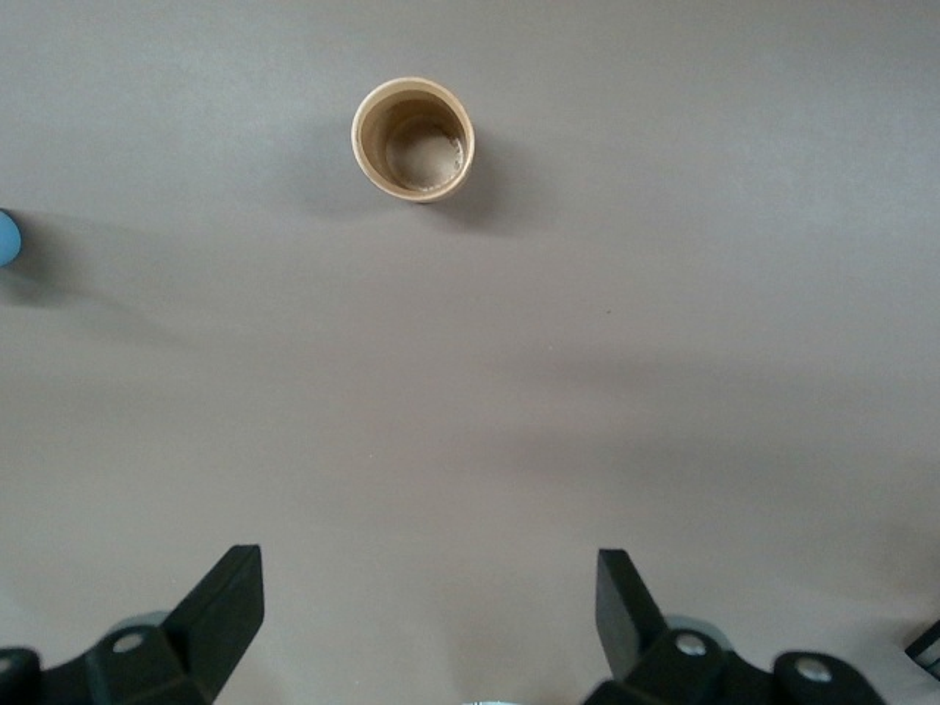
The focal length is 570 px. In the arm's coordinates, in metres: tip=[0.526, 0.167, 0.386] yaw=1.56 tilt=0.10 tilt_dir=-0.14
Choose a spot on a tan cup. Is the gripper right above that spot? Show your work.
Tan cup: pixel (413, 131)
Going straight down, the gripper lands at: (463, 329)
Offset right in the picture ≈ -0.040 m
Offset up in the picture ≈ 0.175 m
Picture right, in the arm's axes = (cos(yaw), sin(yaw)) = (cos(1.56), sin(1.56)) = (0.011, 1.000)
Picture up, in the arm's axes = (-sin(yaw), cos(yaw)) = (-1.000, 0.011)
Move = offset right × picture right + offset up × picture up = -0.040 × (0.011, 1.000) + 0.175 × (-1.000, 0.011) = (-0.175, -0.038) m
Target = tip + move = (0.526, 0.167) + (-0.175, -0.038) = (0.351, 0.129) m
Length of the move = √((-0.175)² + (-0.038)²) = 0.179 m
Lined up (within 0.02 m)? 0.179 ≥ 0.02, so no
